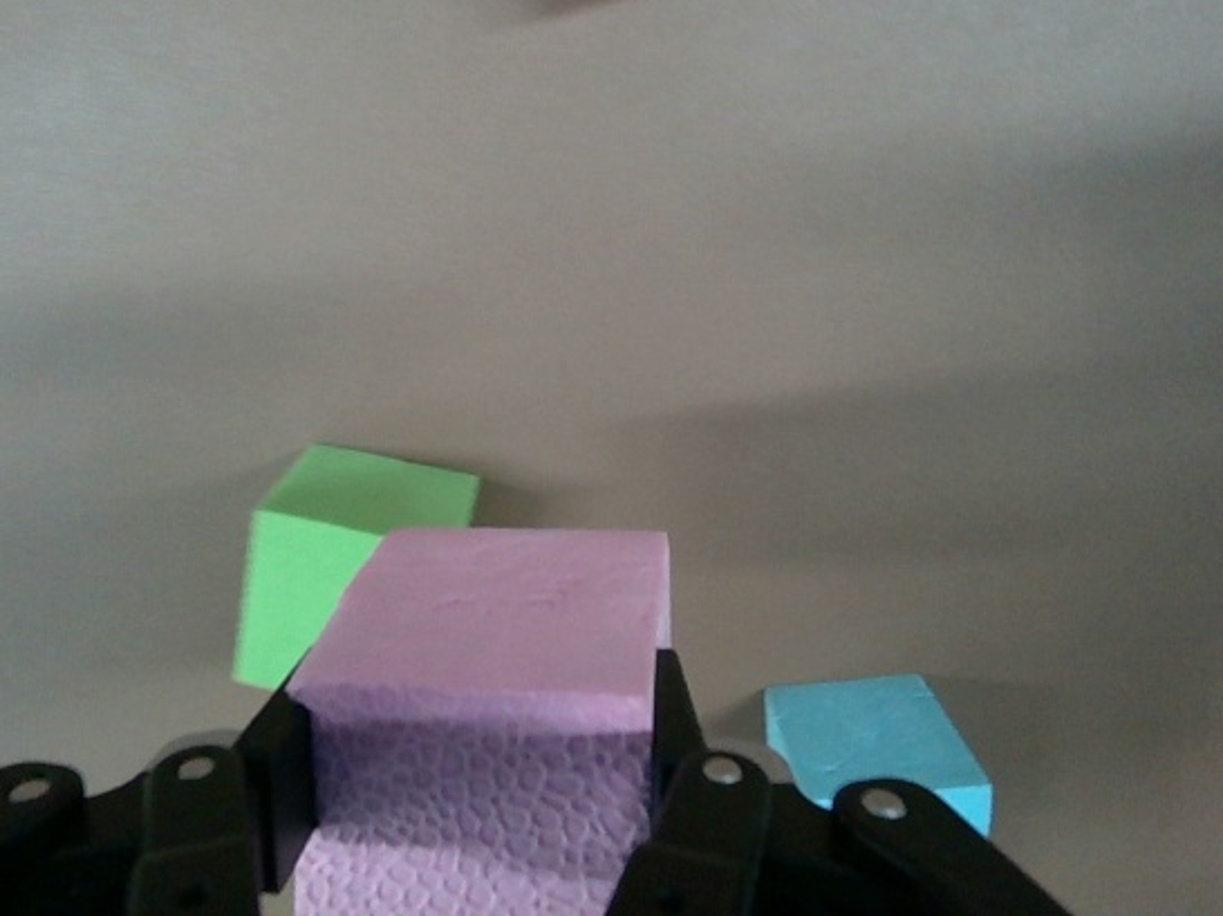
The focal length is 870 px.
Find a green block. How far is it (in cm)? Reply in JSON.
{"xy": [341, 500], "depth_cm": 26.7}
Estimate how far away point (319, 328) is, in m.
0.297
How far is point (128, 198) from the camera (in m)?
0.287
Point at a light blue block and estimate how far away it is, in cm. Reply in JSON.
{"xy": [879, 726], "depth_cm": 30.5}
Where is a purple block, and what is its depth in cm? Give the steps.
Pixel: (475, 681)
Edge pixels: (314, 721), (650, 721)
Apparent span = 650 − 314 = 336 px
True span ≈ 4.9 cm
Distance = focal length × true span ÷ apparent span = 870 × 4.9 ÷ 336 = 12.7 cm
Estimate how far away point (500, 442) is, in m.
0.307
